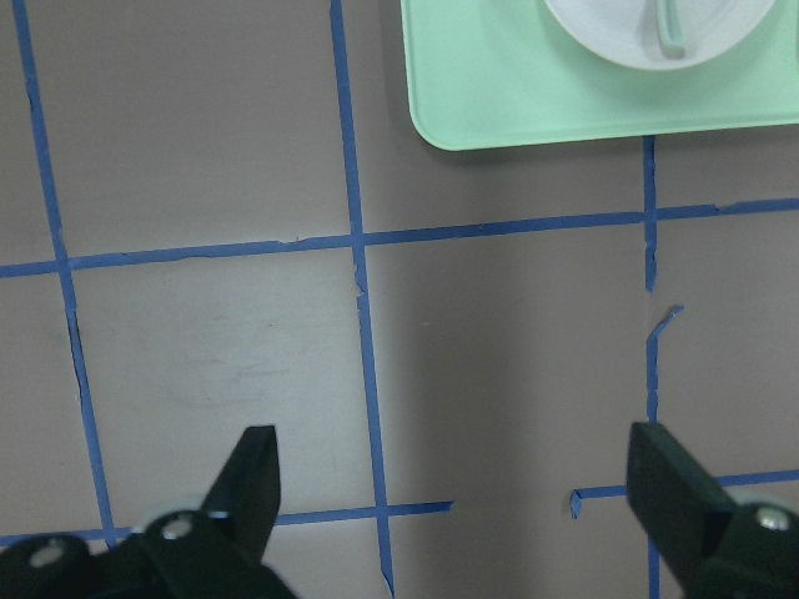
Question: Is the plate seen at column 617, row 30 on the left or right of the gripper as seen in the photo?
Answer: right

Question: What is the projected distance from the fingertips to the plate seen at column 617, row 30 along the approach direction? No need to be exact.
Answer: 33 cm

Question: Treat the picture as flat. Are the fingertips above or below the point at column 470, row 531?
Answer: above

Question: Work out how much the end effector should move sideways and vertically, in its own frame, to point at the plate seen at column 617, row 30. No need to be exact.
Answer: 14 cm to the right; 18 cm up

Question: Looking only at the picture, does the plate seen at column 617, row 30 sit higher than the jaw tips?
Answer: yes

